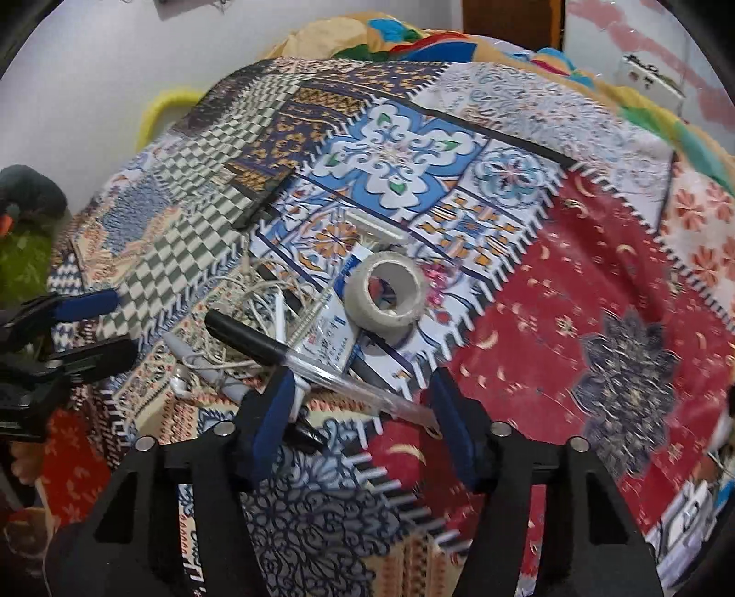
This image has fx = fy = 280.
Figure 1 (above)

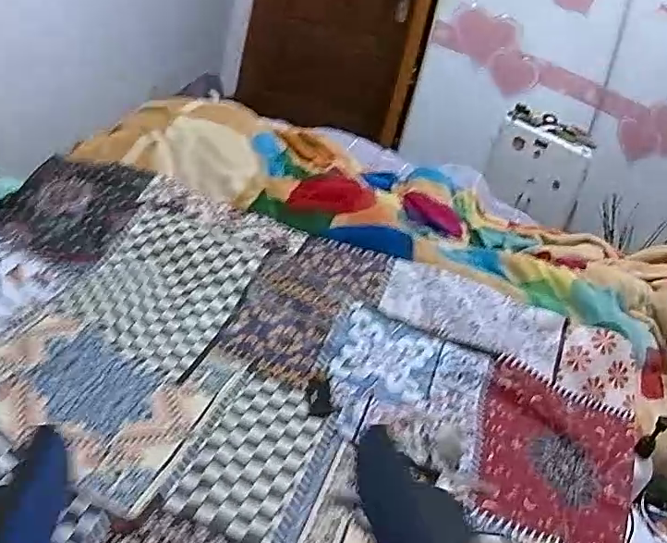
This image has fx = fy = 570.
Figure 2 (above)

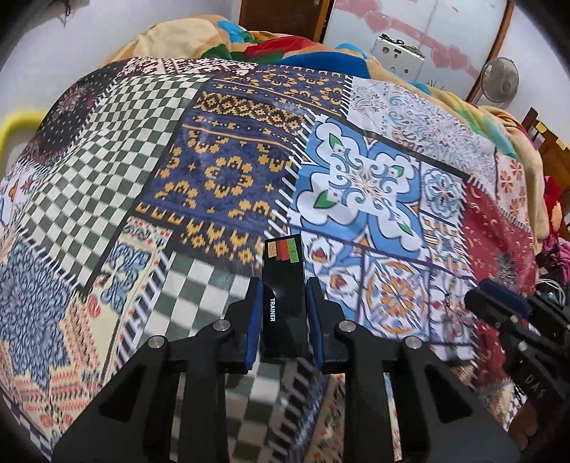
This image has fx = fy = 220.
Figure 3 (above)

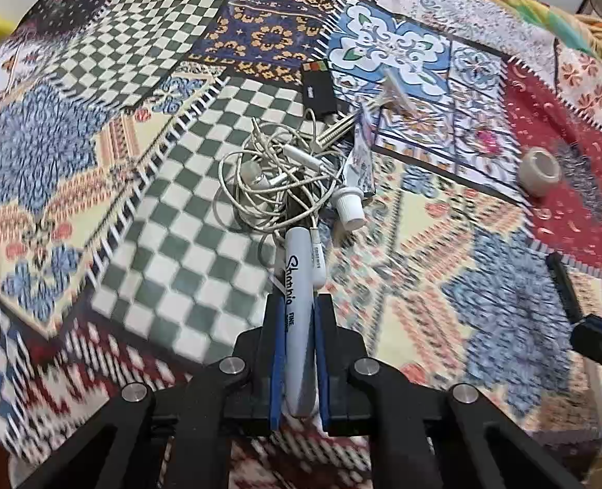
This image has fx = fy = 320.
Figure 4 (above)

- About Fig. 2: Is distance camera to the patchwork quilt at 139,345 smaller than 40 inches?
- yes
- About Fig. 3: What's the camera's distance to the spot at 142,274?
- 4.8 inches.
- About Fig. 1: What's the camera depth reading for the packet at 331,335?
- Looks like 5.5 inches.
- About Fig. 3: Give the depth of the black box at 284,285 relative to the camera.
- The depth is 4.7 inches.
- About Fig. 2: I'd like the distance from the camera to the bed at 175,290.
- Looks like 26.8 inches.
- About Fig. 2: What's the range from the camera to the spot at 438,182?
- I'd say 48.8 inches.
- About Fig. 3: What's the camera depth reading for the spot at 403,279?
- 5.8 inches from the camera.
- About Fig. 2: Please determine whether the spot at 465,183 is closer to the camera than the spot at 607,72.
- yes
